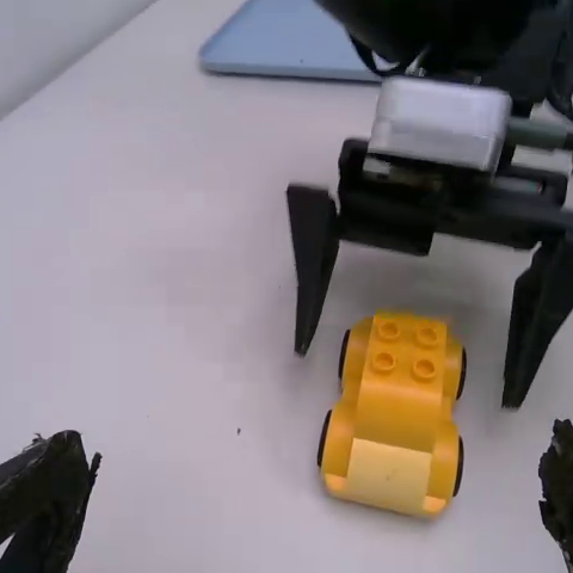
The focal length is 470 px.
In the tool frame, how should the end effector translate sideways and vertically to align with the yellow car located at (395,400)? right 1.3 in and down 1.9 in
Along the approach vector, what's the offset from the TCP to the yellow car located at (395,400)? approx. 3.1 in
